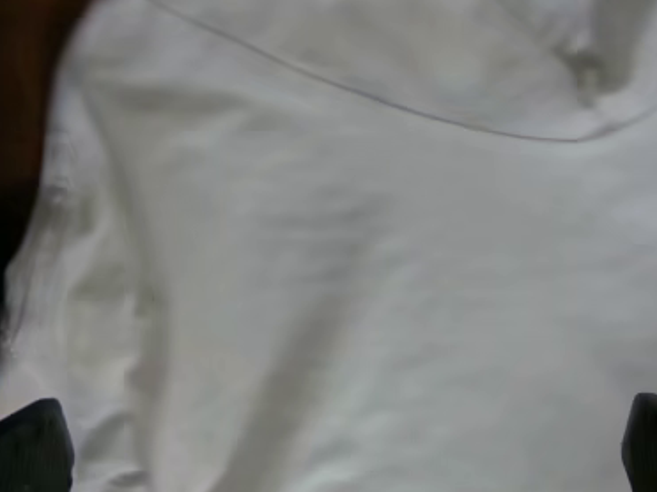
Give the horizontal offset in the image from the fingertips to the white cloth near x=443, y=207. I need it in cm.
right 3.5
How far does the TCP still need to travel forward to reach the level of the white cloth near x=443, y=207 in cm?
12.6
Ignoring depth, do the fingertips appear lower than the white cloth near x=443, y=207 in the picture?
yes
